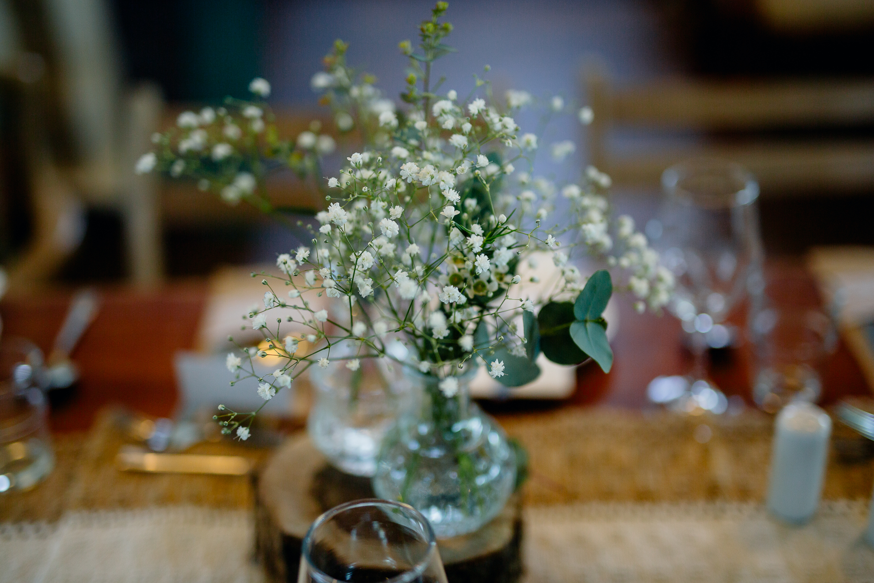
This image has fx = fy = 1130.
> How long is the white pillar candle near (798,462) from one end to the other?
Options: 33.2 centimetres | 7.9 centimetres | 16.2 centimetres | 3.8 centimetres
7.9 centimetres
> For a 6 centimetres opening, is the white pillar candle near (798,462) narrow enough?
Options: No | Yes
Yes
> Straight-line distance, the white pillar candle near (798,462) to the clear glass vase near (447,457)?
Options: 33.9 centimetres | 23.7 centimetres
23.7 centimetres
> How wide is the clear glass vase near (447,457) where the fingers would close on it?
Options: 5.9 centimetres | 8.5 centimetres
8.5 centimetres
